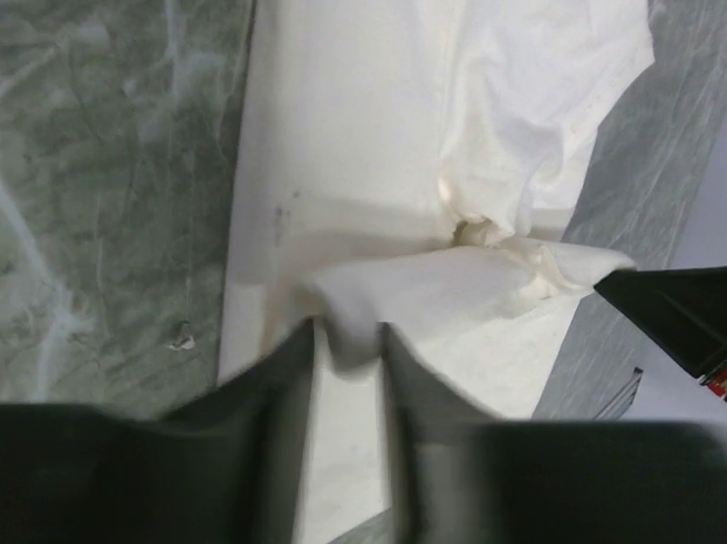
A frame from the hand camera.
In this image, the depth of the spot at x=123, y=67 is roughly 0.127 m.
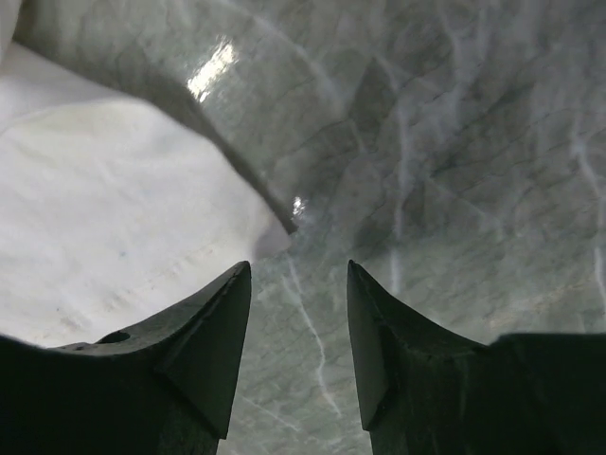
In this image, the depth of the spot at x=138, y=123 is roughly 0.132 m.
